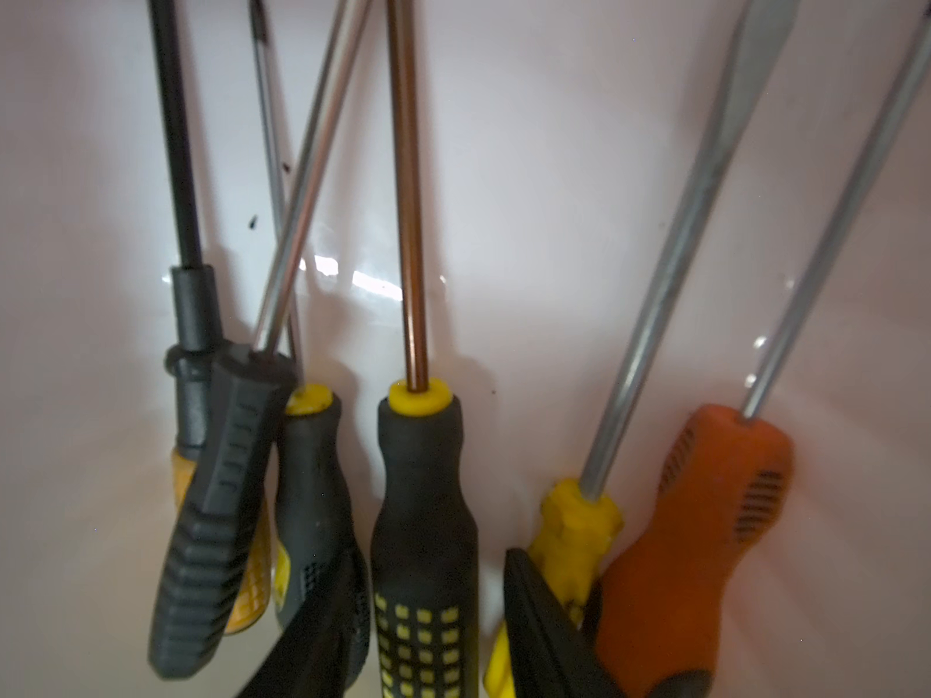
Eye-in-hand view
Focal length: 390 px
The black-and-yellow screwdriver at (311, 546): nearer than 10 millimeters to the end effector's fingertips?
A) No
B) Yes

A)

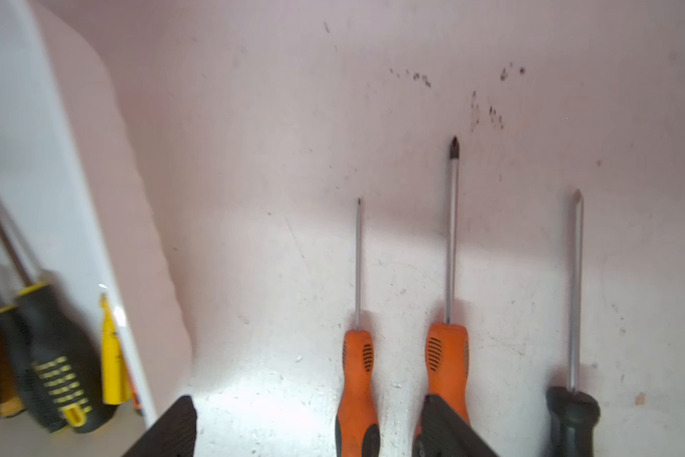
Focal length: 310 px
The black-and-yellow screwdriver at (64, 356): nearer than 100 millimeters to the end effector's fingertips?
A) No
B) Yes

A)

